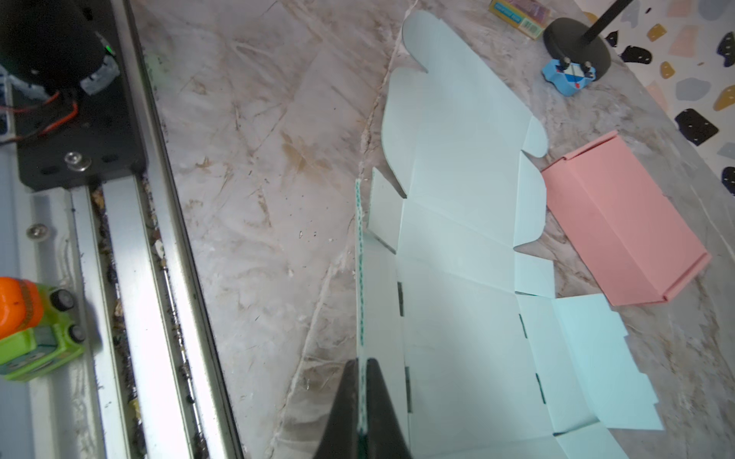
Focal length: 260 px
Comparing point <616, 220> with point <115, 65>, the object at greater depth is point <616, 220>.
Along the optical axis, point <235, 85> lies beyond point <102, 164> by 6 centimeters.
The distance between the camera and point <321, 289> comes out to 21 centimeters.
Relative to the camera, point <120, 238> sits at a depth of 19 centimeters.
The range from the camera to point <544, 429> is 20 centimeters.
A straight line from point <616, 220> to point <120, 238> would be 43 centimeters long.
